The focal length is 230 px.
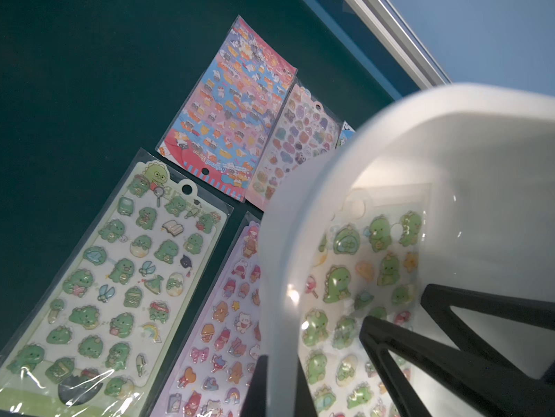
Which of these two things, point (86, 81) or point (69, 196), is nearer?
point (69, 196)

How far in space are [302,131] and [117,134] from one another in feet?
0.69

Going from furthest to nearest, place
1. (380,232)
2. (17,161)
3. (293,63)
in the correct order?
(293,63)
(17,161)
(380,232)

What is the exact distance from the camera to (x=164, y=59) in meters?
0.25

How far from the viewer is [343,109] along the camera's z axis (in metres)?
0.38

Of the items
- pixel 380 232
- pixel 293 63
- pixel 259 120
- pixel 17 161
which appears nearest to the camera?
pixel 380 232

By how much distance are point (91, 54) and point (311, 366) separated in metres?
0.30

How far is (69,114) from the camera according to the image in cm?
19.8

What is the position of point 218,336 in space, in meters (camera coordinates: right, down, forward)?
(-0.055, 0.113, 0.214)

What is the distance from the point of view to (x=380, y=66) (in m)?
0.43

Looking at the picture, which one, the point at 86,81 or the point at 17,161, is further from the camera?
the point at 86,81

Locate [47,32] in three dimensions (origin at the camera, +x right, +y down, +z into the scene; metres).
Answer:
(-0.195, -0.139, 0.206)

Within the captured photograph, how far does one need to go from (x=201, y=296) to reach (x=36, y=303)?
4.52 inches

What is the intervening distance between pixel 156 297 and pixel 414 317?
0.645ft

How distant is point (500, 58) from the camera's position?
374 mm

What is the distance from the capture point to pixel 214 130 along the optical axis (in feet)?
0.85

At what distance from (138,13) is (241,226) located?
22.8 centimetres

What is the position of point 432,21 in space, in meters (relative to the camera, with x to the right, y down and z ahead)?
(0.228, -0.256, 0.361)

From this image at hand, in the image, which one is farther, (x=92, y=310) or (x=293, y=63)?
(x=293, y=63)

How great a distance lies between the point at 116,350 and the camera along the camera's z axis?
175 mm

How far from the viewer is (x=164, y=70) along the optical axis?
0.25m

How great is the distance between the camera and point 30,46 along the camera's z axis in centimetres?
19.7

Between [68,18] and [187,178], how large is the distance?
164 mm
